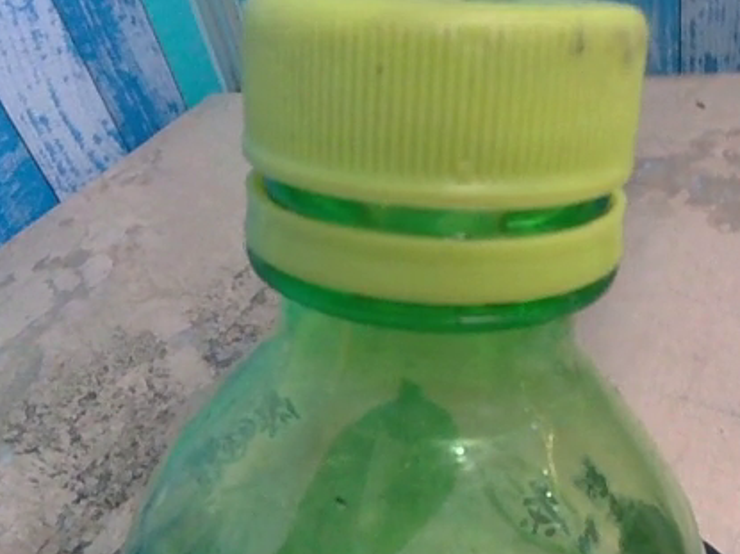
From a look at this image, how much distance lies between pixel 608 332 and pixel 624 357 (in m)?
0.019

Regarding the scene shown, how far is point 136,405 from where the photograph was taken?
374mm

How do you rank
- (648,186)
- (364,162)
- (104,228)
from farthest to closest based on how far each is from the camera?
(104,228) > (648,186) > (364,162)

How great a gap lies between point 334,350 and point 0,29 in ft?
2.119

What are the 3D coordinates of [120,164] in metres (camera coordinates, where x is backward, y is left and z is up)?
(-0.671, 0.233, 0.105)

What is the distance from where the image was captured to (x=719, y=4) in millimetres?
563

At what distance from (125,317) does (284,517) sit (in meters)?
0.417

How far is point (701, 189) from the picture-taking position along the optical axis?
16.21 inches

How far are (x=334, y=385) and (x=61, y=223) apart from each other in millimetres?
589

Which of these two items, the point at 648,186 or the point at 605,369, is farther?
the point at 648,186

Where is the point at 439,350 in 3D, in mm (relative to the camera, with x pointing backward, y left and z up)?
(-60, -6, -6)

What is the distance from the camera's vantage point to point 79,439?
14.26 inches

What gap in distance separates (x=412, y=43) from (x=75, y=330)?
44.6cm

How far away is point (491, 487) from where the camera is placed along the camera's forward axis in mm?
57

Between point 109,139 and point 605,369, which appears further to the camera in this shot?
point 109,139

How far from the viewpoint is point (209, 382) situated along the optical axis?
0.374 m

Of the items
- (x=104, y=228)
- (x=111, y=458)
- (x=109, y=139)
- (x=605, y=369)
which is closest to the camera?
(x=605, y=369)

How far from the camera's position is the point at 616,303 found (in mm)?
347

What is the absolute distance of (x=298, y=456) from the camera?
61mm

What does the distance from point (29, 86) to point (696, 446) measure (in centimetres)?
59.6

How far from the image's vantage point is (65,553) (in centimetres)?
30.2

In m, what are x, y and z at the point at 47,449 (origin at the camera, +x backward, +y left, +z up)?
(-0.362, 0.165, -0.089)

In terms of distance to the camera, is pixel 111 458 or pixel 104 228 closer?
pixel 111 458
